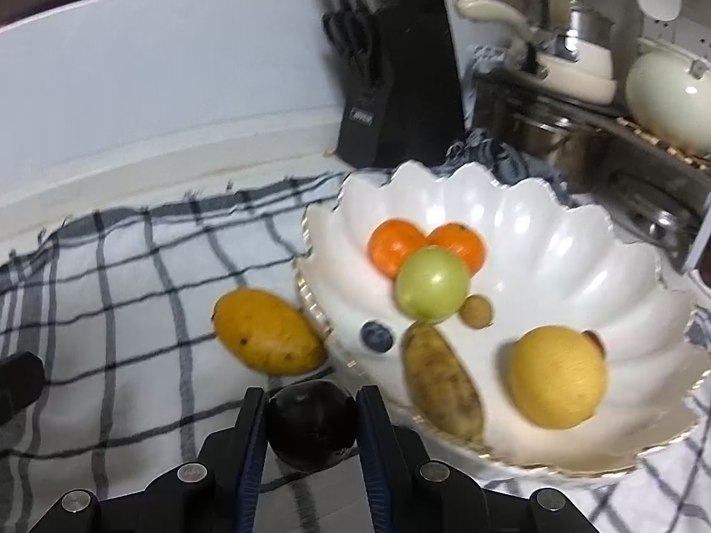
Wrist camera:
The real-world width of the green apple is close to 4.6 cm.
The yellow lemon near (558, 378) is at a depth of 16.8 cm.
